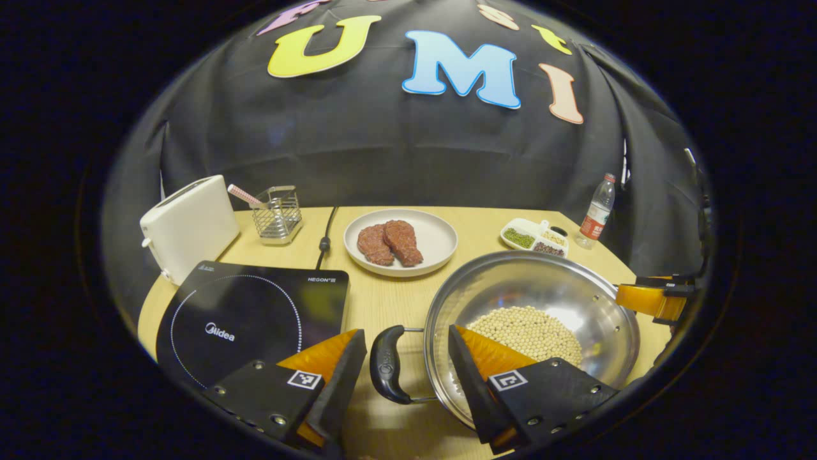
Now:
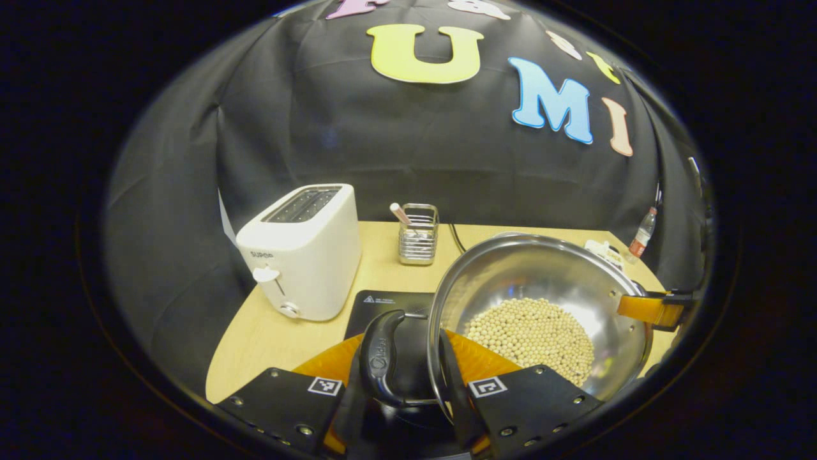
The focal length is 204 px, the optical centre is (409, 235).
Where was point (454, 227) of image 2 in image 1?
[338, 209]
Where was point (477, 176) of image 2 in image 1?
[362, 153]
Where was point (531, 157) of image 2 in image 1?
[429, 127]
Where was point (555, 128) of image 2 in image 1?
[462, 92]
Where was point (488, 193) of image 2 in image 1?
[379, 171]
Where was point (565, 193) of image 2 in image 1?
[487, 166]
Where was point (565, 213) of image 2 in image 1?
[492, 191]
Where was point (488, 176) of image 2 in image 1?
[376, 152]
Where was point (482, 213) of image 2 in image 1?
[377, 193]
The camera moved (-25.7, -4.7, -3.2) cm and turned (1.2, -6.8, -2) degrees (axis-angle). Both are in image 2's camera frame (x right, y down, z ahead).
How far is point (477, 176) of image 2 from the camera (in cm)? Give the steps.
In image 1: (362, 153)
Lens distortion: too large to triangulate
Estimated depth ≈ 55.4 cm
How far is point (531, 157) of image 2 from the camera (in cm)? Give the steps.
In image 1: (429, 127)
Lens distortion: too large to triangulate
Estimated depth ≈ 51.3 cm
